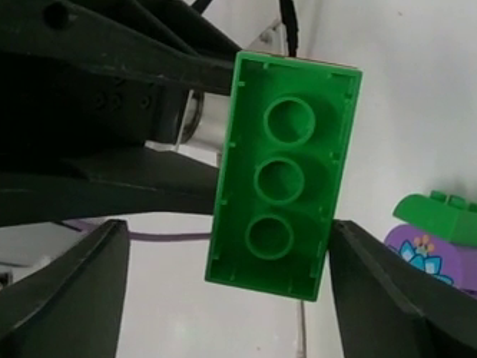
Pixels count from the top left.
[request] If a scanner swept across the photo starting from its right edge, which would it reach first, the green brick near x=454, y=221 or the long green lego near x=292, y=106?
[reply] The green brick.
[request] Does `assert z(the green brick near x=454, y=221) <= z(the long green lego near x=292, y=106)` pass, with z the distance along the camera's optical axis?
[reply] No.
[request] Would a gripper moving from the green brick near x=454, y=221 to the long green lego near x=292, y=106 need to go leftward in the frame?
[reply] Yes.
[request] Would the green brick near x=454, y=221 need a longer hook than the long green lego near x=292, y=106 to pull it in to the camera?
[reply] Yes.
